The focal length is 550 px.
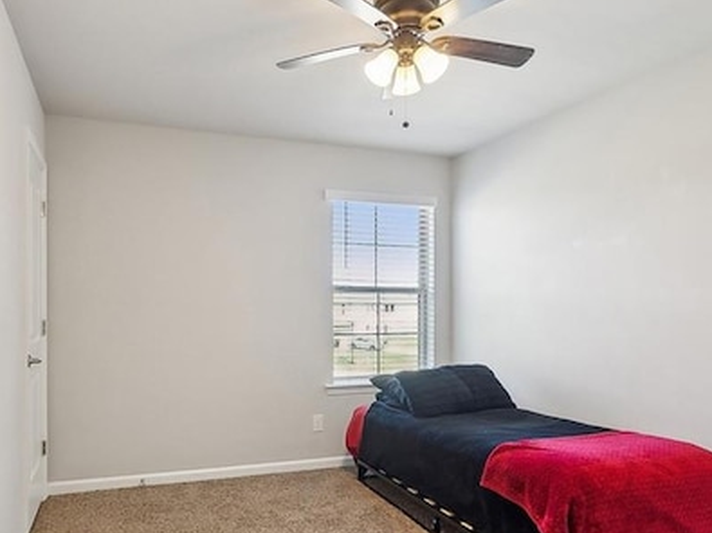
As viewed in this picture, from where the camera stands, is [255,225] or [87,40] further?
[255,225]

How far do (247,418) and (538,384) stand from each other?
6.50ft

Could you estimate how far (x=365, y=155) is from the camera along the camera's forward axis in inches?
171

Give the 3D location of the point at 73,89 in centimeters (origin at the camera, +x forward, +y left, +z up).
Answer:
(300, 159, 99)

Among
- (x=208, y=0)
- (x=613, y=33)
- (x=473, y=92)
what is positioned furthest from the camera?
(x=473, y=92)

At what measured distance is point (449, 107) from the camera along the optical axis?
3.52 m

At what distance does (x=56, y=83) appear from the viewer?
2929 mm

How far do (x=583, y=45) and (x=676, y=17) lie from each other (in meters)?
0.37

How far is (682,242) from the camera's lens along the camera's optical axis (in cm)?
289

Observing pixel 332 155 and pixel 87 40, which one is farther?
pixel 332 155

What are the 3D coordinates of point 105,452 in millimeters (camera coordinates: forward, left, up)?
(3333, 1637, -1218)

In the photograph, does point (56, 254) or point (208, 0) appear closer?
point (208, 0)

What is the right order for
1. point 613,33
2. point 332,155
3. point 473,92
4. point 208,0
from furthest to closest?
point 332,155 → point 473,92 → point 613,33 → point 208,0

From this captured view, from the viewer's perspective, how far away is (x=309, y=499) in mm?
3277

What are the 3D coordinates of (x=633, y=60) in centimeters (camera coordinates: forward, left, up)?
(297, -136, 101)

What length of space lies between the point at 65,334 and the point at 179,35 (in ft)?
6.48

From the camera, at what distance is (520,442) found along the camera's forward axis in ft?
8.47

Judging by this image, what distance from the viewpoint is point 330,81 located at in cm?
308

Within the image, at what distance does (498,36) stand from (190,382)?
2719mm

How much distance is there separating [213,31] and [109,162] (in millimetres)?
1459

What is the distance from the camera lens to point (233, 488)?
341 cm

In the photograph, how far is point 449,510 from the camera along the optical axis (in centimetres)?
269

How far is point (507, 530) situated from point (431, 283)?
246 centimetres
